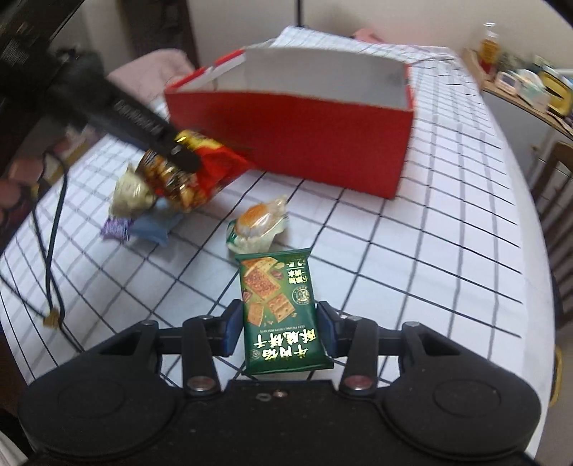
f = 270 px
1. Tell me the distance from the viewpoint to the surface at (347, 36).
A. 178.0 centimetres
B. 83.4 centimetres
B
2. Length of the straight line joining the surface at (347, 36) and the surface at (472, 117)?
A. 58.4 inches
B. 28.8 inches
B
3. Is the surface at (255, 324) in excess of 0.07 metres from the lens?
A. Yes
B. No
A
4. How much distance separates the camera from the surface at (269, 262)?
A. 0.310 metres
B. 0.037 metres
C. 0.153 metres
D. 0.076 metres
C
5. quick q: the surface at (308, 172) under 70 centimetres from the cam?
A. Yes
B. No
A
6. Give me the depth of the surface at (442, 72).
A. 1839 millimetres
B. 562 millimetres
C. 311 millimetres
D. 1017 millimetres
B
